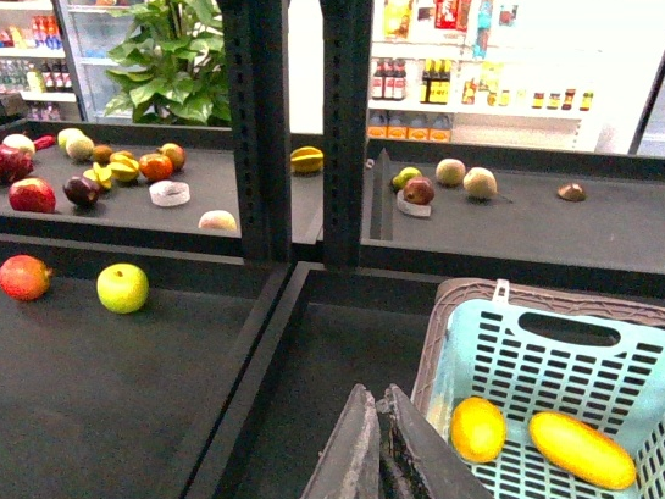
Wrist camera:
Q: Can you estimate how wide the red fruit at 25,277 actually is? I need it in mm. Roughly is fine.
A: About 87 mm, judging by the image.
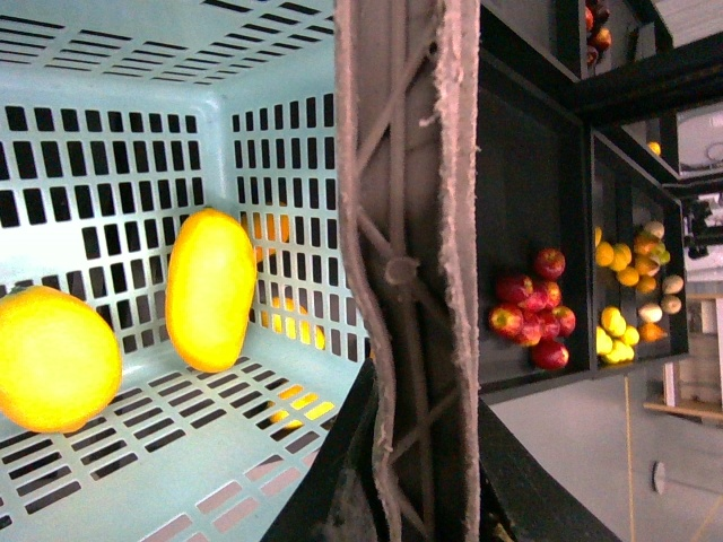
Q: Can you estimate how wide the mango at 210,288 actually is? I need it in mm. Roughly is fine.
A: About 58 mm, judging by the image.
